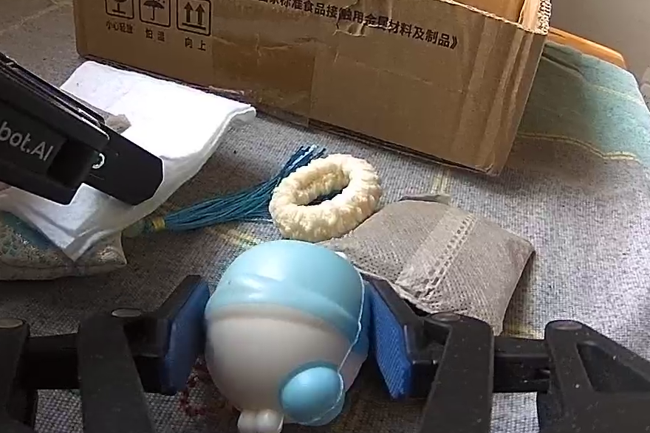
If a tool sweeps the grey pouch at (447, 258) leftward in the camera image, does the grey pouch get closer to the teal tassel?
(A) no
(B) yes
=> (B) yes
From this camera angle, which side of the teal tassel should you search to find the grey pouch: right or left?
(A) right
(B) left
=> (A) right
